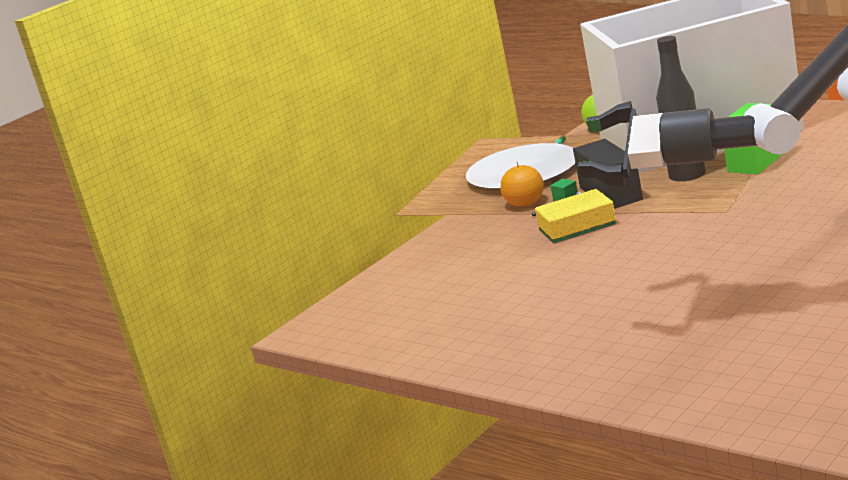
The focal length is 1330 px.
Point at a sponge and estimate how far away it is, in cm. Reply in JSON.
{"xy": [575, 216], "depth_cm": 203.2}
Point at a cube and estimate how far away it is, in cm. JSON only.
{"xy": [563, 189], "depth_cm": 216.0}
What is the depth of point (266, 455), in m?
2.382
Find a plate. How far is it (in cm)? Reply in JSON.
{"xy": [531, 154], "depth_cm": 239.9}
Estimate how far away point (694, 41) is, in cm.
216.0
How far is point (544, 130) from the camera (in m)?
4.577
